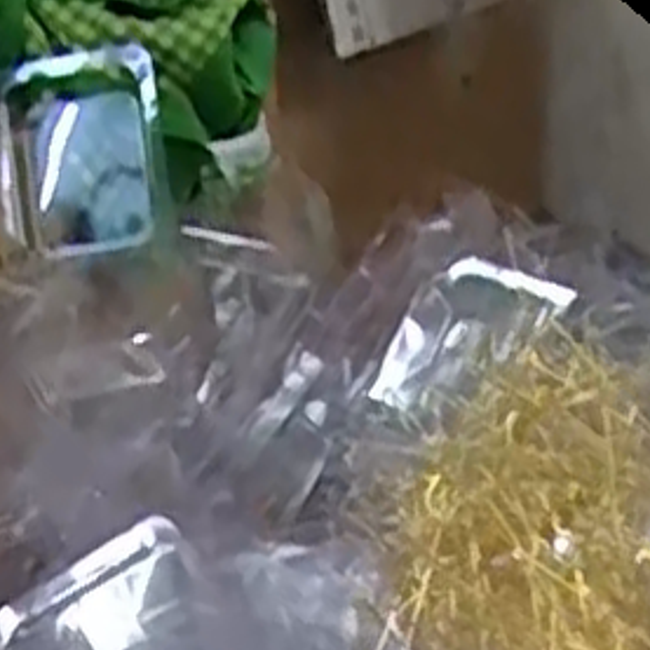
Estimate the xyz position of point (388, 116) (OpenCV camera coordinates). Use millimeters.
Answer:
(38, -127, 947)

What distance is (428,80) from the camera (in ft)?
3.178

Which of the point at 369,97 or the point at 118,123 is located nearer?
the point at 118,123

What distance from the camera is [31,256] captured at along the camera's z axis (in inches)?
26.76

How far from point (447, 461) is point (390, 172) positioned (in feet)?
1.630

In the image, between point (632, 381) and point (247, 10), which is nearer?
point (632, 381)

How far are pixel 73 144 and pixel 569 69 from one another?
1.625 ft

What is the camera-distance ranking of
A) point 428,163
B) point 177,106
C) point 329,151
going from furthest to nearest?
1. point 428,163
2. point 329,151
3. point 177,106

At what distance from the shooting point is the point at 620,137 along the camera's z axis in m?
1.097

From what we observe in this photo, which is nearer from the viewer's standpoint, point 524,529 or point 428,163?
point 524,529

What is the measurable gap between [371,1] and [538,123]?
307mm

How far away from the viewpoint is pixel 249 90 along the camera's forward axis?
0.711 metres

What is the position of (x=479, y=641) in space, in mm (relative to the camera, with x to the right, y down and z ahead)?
(50, 102, 488)

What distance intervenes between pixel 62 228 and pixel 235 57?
111mm

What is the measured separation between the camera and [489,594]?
0.489 metres

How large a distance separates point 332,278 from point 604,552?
0.725ft

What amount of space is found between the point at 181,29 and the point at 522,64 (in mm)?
421

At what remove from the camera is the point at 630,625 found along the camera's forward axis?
49.4 centimetres

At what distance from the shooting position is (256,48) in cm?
71.8

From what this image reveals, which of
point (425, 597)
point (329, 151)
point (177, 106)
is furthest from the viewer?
point (329, 151)

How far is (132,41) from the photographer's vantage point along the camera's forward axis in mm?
691

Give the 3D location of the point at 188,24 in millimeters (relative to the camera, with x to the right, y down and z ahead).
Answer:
(-62, -136, 698)

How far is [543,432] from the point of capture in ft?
1.649
